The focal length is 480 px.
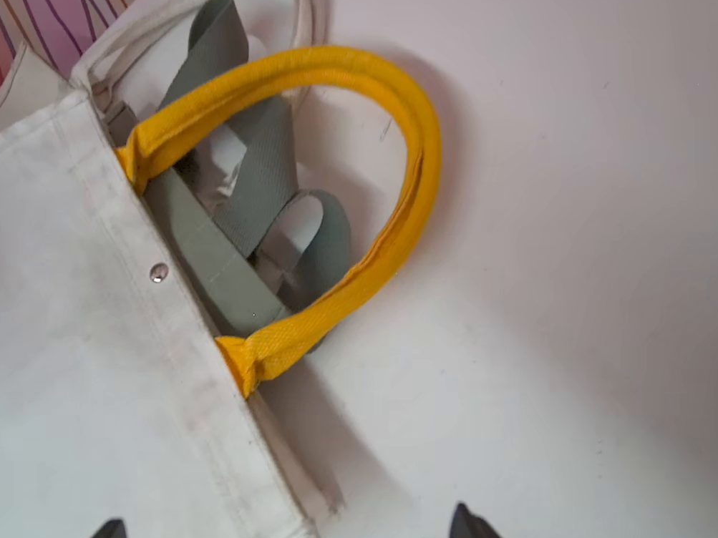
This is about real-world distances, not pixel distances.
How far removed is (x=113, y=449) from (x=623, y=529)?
240mm

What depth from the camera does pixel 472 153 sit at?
306 mm

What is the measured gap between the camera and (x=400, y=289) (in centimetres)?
28.2

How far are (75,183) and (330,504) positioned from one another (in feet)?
0.79

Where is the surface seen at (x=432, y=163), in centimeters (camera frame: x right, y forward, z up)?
(3.9, 27.8, 5.5)

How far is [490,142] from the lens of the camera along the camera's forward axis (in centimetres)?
30.6

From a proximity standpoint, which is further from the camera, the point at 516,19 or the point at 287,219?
the point at 516,19

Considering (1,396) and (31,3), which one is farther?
(31,3)

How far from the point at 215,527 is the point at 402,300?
0.476ft

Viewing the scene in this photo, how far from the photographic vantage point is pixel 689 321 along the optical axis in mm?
250

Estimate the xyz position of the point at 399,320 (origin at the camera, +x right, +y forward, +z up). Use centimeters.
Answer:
(2.0, 27.5, -2.7)

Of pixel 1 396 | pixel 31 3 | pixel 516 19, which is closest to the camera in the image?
pixel 1 396

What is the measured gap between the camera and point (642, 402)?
24.1cm

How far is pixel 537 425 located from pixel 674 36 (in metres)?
0.23

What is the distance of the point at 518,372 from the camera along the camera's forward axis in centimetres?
25.5

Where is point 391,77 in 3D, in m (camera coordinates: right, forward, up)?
(0.017, 0.301, 0.110)

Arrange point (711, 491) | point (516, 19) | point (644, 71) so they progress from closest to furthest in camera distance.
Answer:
point (711, 491) < point (644, 71) < point (516, 19)

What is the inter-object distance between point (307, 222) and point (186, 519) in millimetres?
166

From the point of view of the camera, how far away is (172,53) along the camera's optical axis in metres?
0.40

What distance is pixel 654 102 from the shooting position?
0.29 m

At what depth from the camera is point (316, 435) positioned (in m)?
0.26

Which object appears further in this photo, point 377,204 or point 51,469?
point 377,204

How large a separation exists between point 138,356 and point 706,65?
35.0cm
